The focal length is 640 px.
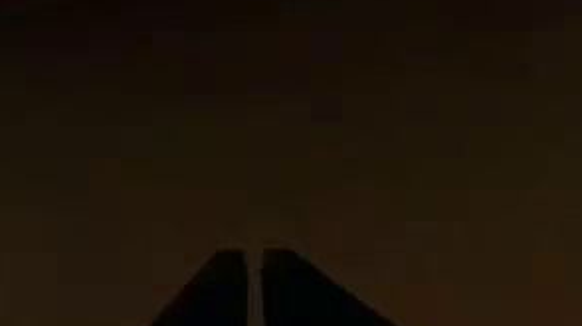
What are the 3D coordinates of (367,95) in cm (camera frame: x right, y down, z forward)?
(1.9, -1.7, 17.1)

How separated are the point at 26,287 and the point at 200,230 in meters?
0.051

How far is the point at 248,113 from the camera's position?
167mm

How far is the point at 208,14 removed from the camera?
0.533 feet

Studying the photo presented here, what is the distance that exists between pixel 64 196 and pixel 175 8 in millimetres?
57

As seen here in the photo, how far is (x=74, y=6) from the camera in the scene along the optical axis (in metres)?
0.157

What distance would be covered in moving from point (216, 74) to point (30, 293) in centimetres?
7.9

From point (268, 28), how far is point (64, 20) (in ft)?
0.170

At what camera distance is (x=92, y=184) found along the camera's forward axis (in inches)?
6.48

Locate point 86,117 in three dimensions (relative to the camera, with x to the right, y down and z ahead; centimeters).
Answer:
(-5.3, -1.2, 16.2)

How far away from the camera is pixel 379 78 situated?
171mm

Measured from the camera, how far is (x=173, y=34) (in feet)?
0.531

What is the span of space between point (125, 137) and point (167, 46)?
26 millimetres

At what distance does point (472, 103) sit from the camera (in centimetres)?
17.5

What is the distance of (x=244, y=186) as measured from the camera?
0.558 feet

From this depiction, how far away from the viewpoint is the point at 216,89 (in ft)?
0.542

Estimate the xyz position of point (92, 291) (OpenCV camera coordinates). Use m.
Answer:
(-0.054, 0.035, 0.169)

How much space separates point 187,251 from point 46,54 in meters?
0.064
